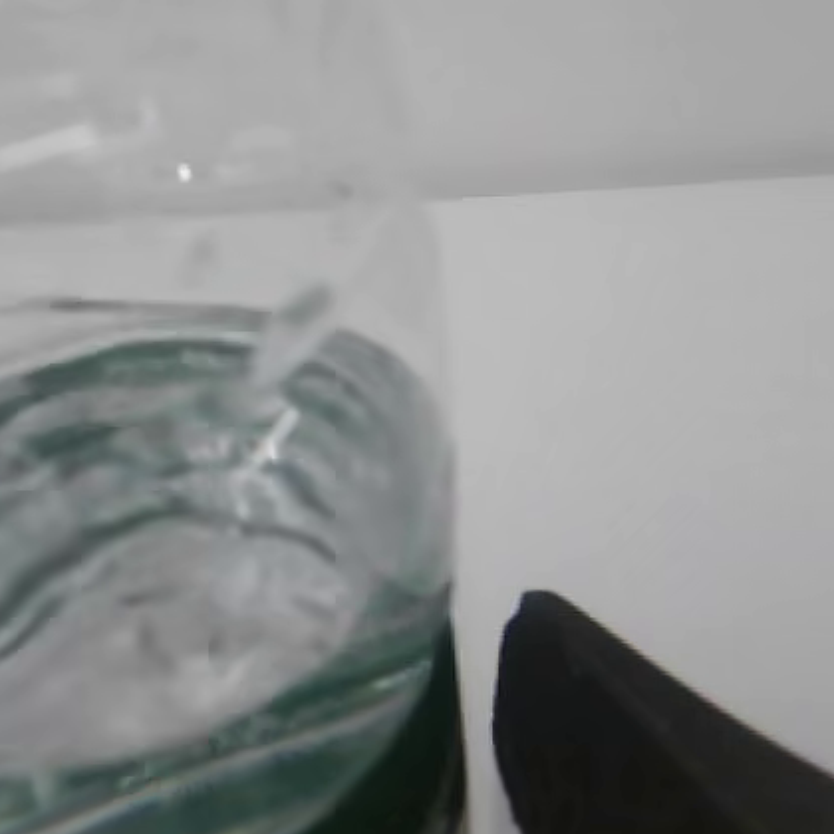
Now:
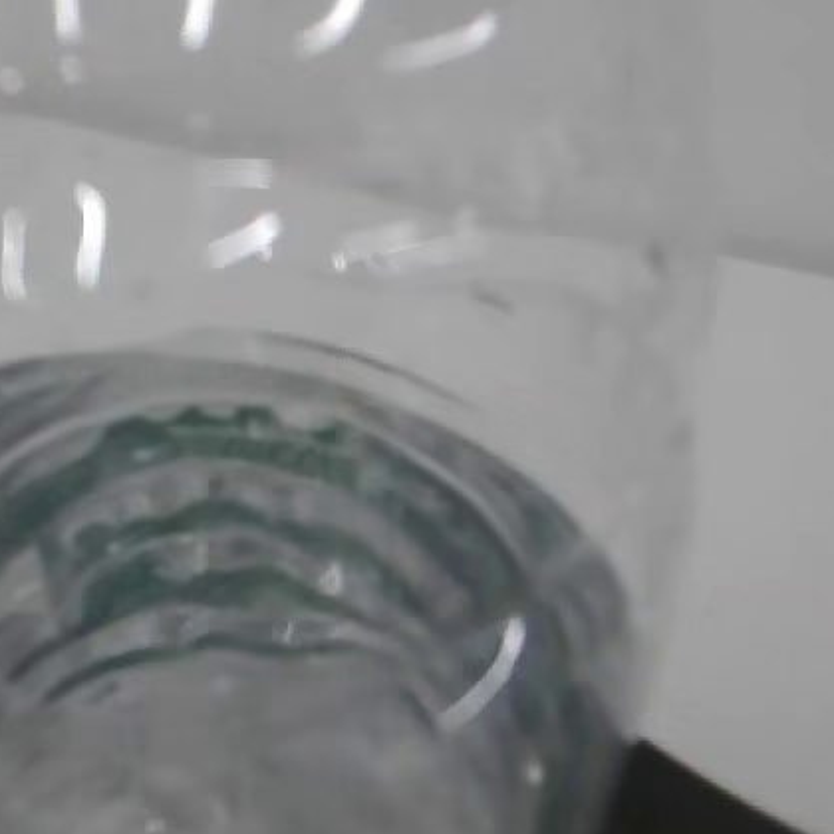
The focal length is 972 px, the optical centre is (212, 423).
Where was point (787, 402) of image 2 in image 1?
out of view
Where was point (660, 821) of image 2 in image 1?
on the gripper
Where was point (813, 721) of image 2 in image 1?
out of view
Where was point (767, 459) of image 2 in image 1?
out of view
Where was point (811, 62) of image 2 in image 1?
out of view
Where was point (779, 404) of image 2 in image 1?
out of view
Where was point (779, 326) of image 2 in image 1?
out of view
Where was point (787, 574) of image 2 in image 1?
out of view
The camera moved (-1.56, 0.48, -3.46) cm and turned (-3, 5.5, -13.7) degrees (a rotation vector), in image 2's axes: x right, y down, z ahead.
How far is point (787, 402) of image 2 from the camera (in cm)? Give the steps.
Match in image 1: out of view, so can't triangulate
Estimated depth ≈ 28.9 cm
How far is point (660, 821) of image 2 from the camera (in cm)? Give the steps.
Match in image 1: it moves with the camera, so can't triangulate
Estimated depth ≈ 7.2 cm
